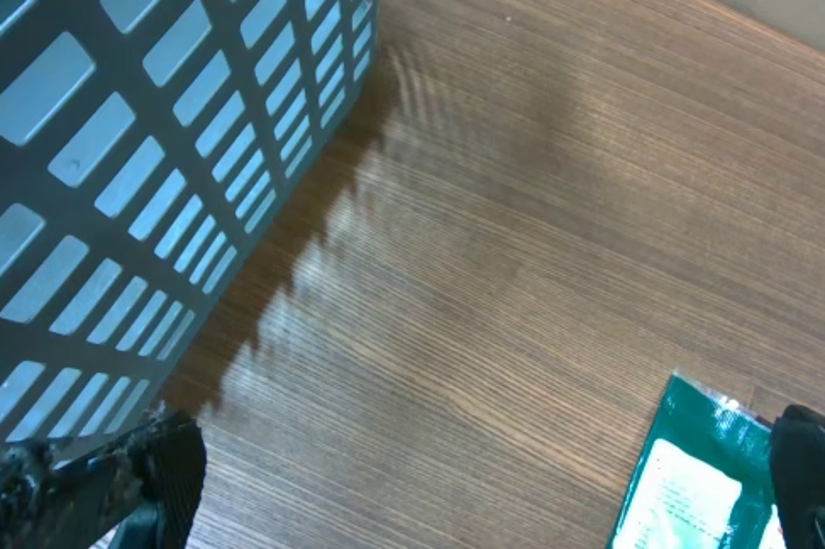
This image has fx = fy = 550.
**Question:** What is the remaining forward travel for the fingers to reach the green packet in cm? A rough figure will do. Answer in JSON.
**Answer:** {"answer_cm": 14}

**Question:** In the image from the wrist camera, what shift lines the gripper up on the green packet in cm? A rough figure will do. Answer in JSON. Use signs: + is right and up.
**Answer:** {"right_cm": 11, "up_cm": -19}

